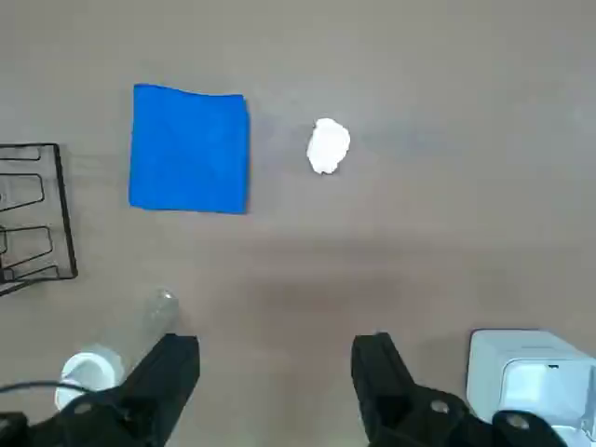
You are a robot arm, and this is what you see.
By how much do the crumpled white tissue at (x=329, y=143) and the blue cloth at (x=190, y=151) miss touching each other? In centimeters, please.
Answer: 9.0 cm
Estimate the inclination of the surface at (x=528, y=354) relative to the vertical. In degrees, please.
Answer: 3 degrees
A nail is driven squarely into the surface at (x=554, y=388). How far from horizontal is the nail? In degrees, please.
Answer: 72 degrees
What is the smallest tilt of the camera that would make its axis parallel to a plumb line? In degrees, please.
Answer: 8 degrees
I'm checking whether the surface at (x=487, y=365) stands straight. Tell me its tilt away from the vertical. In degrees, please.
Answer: 2 degrees
